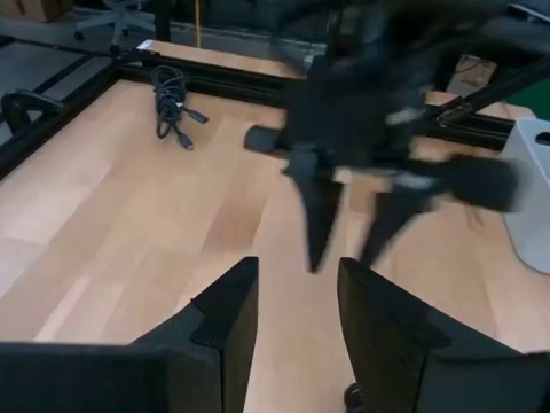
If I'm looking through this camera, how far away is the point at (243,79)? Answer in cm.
The distance from the camera to the point at (243,79) is 62.8 centimetres.
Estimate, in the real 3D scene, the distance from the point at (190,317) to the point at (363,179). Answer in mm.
The straight-line distance between the point at (190,317) and the point at (363,179) is 438 millimetres.
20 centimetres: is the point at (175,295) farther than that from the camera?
yes
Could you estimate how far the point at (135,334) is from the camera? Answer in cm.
The z-distance from the camera to the point at (135,334) is 29.5 centimetres.
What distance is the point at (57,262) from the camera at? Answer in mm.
The point at (57,262) sits 336 millimetres from the camera.
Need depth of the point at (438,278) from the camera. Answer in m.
From where the picture was taken, the point at (438,278) is about 0.375 metres away.
